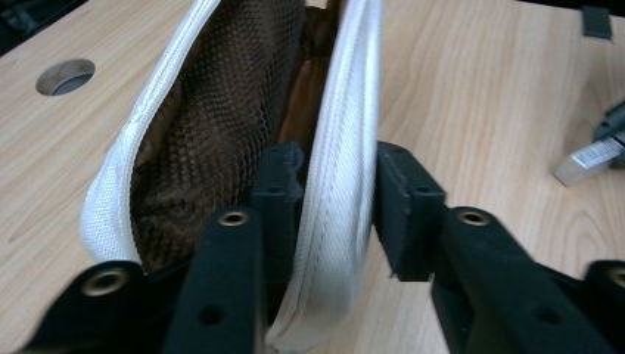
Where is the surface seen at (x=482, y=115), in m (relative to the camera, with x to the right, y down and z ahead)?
(0.121, -0.044, 0.226)

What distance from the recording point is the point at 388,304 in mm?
160

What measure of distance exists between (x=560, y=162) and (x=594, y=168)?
0.052 feet

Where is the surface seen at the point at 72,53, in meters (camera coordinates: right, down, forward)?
(-0.226, -0.116, 0.299)

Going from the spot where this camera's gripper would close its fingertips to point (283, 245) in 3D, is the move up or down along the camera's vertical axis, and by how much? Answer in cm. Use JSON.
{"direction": "down", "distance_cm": 2.2}

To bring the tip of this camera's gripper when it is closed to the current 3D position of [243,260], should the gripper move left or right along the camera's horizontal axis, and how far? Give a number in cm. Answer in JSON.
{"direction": "left", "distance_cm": 1.8}

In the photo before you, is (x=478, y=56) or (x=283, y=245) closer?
(x=283, y=245)

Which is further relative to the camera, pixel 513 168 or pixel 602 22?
pixel 602 22

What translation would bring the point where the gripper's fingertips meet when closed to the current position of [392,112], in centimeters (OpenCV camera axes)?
(5.3, -4.2, 12.4)

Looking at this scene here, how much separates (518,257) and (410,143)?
0.161 m

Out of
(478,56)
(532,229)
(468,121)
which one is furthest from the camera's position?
(478,56)

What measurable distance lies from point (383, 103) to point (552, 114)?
11.6 cm

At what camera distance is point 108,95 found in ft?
0.859

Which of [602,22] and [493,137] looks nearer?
[493,137]

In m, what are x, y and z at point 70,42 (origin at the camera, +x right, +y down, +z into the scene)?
(-0.237, -0.132, 0.310)

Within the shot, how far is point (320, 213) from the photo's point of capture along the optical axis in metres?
0.088

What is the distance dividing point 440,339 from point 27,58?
0.406 metres

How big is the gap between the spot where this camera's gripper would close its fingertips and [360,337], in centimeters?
9.5

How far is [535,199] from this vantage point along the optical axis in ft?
0.613

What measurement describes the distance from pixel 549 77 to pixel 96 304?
1.001ft

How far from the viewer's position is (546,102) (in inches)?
9.03

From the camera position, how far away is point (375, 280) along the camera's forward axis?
167 mm

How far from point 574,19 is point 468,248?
0.334 meters

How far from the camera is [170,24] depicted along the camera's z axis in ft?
1.039

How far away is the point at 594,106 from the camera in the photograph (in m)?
0.224

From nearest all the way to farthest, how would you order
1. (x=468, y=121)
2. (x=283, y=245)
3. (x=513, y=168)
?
(x=283, y=245) < (x=513, y=168) < (x=468, y=121)

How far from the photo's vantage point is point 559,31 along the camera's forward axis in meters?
0.274
